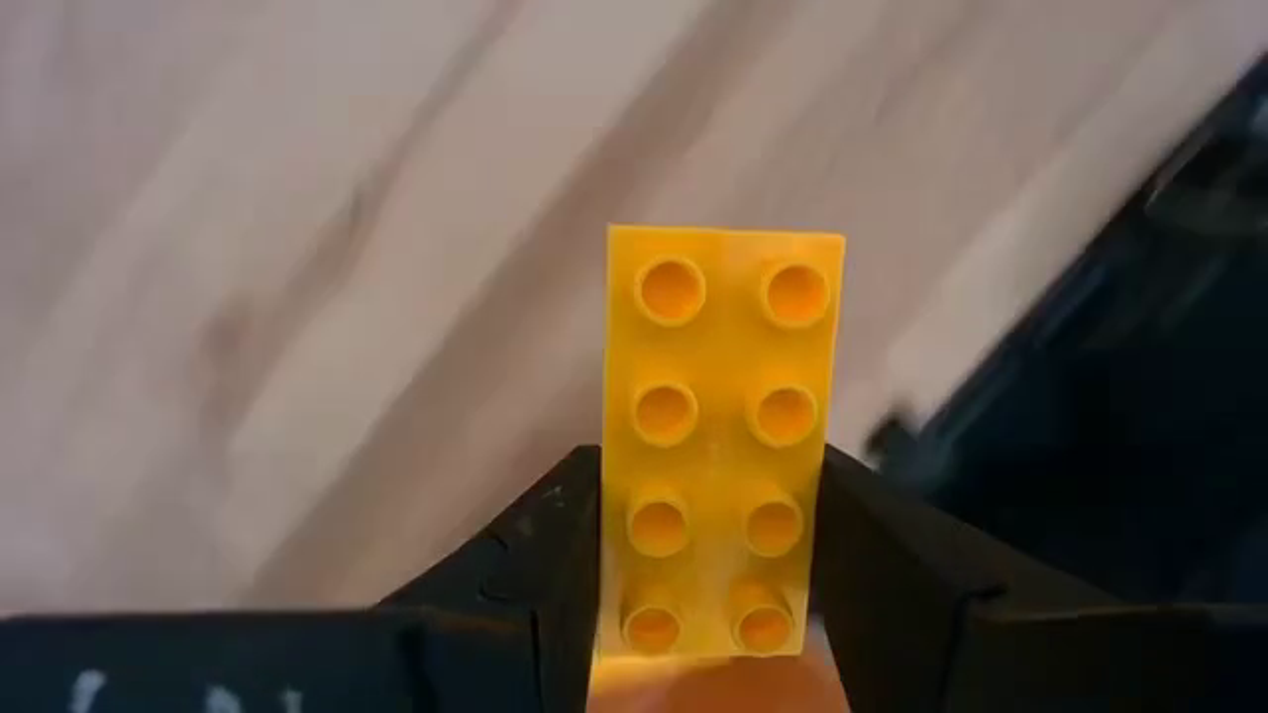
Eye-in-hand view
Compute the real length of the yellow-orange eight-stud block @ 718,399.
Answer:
About 61 mm, I think.
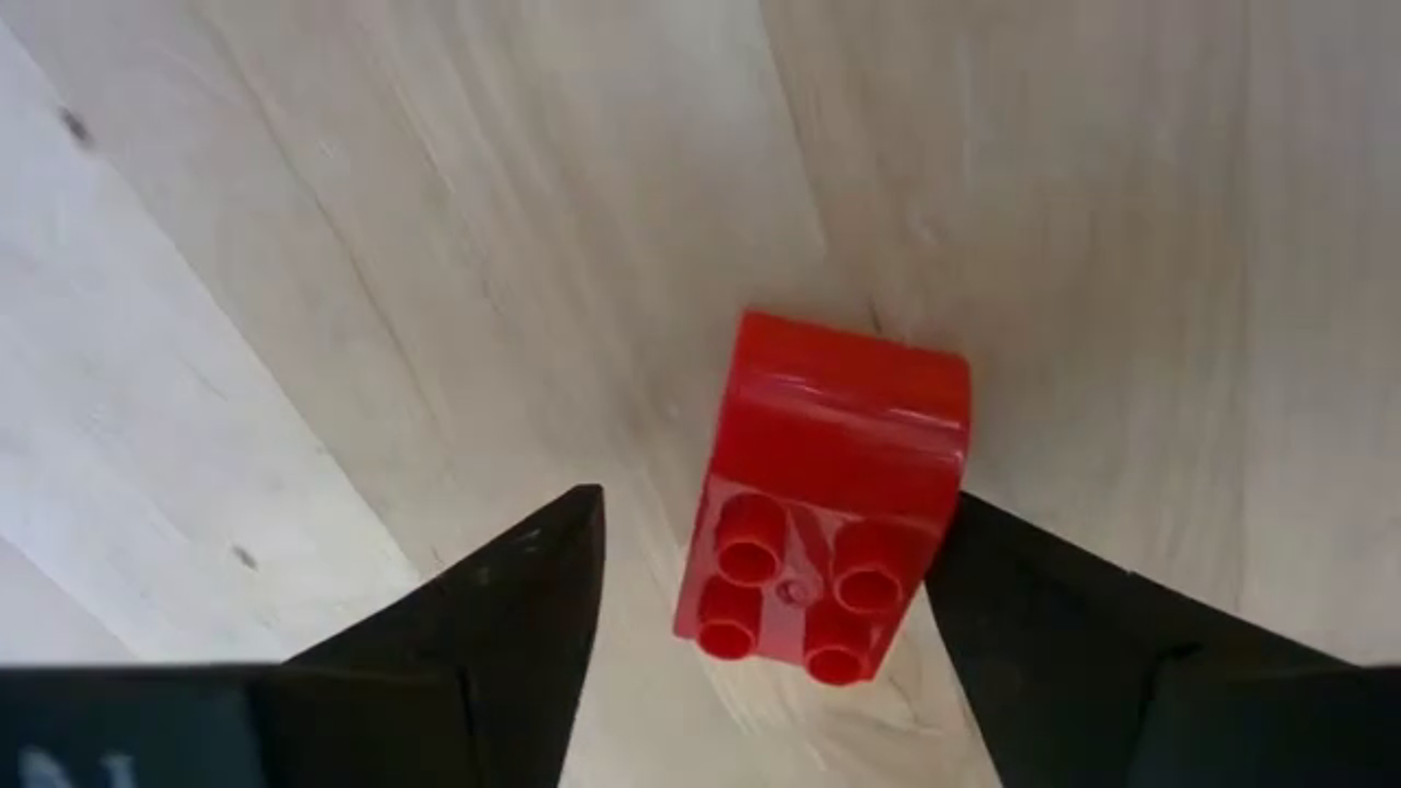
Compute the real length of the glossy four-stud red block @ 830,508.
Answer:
About 49 mm, I think.
